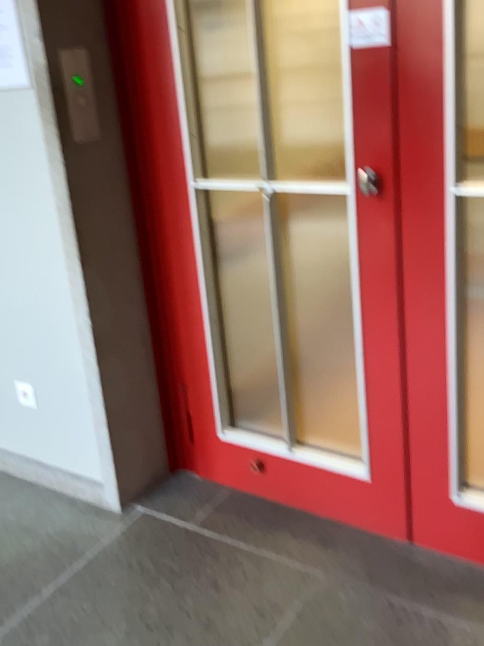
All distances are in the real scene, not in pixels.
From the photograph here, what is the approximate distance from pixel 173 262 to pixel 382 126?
823 mm

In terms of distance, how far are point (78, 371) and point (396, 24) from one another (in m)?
1.44

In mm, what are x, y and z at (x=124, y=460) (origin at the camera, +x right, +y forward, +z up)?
(-395, 2527, -458)

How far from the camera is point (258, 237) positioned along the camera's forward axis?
270 cm

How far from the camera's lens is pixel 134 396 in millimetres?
2528

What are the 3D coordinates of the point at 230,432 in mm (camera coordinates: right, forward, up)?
(-40, 2572, -368)

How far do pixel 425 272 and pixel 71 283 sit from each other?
1065mm

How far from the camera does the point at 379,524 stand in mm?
2332

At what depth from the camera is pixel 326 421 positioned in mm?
2992

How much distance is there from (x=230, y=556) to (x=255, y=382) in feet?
2.40

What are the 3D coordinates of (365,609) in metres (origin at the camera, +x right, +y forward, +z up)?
(0.33, 2.08, -0.76)

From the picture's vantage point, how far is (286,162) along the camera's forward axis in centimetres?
217

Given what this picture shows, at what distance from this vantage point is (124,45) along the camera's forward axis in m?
2.21

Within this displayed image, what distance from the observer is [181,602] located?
216 cm

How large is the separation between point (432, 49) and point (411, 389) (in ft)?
2.94

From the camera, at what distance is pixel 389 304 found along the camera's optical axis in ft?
6.64

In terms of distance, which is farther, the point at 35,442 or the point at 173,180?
the point at 35,442

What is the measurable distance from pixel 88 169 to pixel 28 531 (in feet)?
3.99

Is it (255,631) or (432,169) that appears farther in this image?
(255,631)

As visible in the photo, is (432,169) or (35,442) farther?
(35,442)

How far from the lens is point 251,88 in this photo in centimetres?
256

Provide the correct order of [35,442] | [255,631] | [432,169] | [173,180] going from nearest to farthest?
[432,169] → [255,631] → [173,180] → [35,442]

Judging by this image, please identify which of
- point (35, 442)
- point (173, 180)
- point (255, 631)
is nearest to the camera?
point (255, 631)
